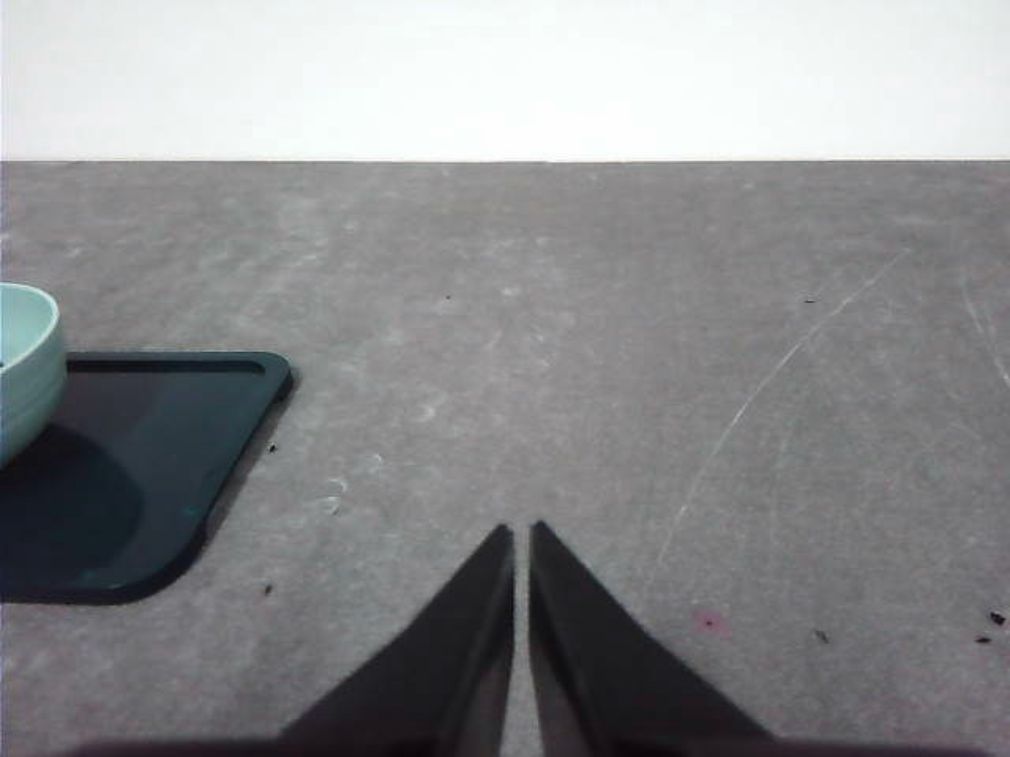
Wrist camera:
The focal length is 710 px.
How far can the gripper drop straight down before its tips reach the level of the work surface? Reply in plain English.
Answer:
The tips are 12 centimeters up.
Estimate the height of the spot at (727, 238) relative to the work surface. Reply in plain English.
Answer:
It's 0 centimeters up.
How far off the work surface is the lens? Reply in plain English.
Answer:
It's 21 centimeters up.
